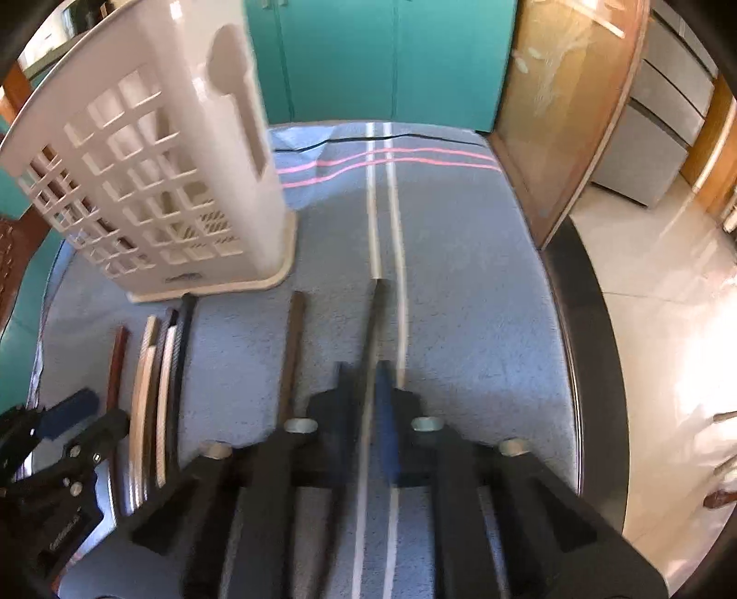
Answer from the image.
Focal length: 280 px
Q: distance between the spot at pixel [141, 375] and the spot at pixel [302, 371]? Measure in cm. Tell me briefly. Somewhere around 10.4 cm.
Who's closer to the camera, the spot at pixel [141, 375] or the spot at pixel [320, 192]? Tell me briefly. The spot at pixel [141, 375] is closer.
Of the two, the spot at pixel [383, 513] and the spot at pixel [218, 383], which one is farther back? Tell me briefly. That's the spot at pixel [218, 383].
Measured from the camera, is the spot at pixel [348, 539] farther than the spot at pixel [530, 175]? (yes/no) no
what depth is the spot at pixel [302, 371] at
Measure in cm. Tell me briefly. It's about 12.7 cm away.
What's the as-the-crow-flies distance from the spot at pixel [218, 383] to the spot at pixel [320, 192]? Measure in cm. Tell me briefly. They're about 13.3 cm apart.
